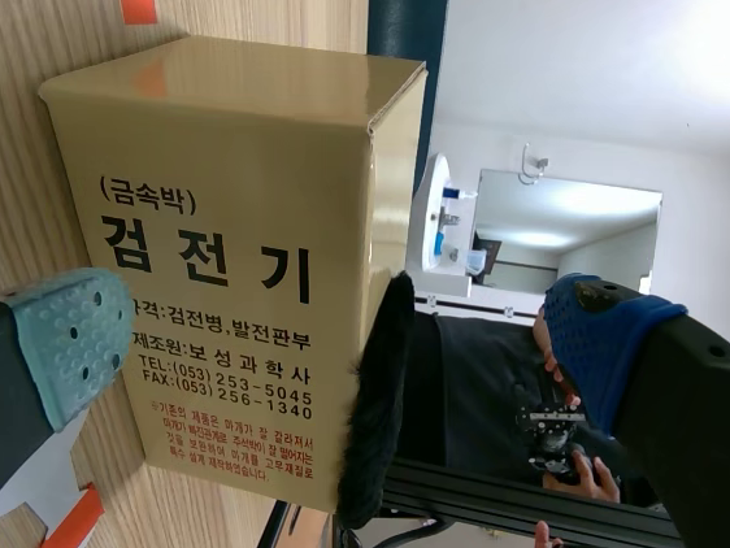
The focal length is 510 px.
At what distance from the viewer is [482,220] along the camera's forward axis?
3.418 m

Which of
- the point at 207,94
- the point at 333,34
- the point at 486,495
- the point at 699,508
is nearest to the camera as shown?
the point at 699,508

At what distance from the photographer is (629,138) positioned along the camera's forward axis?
261.9 centimetres

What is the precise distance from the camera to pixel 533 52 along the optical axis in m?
2.025

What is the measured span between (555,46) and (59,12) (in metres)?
2.125

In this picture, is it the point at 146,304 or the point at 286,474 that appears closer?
the point at 146,304

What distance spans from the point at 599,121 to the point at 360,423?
8.962 feet

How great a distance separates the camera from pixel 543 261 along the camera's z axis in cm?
329.6

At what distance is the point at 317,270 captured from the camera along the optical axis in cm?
15.6

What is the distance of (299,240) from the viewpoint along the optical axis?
0.152 m

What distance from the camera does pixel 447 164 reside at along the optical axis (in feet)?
9.607

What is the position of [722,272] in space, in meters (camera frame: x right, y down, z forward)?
(1.880, -0.011, 2.565)

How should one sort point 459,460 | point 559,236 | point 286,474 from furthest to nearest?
point 559,236, point 459,460, point 286,474

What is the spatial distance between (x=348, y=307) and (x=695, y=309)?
2999 millimetres

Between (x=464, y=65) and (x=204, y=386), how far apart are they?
2316 mm

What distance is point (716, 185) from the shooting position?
2591mm

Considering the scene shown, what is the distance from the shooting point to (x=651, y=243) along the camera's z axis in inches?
105.73

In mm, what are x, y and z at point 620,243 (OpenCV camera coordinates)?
(1539, -184, 2990)

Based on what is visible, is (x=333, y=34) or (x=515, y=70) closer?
(x=333, y=34)

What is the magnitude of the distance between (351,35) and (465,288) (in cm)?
211.1

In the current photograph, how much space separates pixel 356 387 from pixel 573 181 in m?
2.881

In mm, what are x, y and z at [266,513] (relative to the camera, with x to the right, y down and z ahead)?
(-87, 212, 450)

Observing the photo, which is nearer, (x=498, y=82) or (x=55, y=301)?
(x=55, y=301)
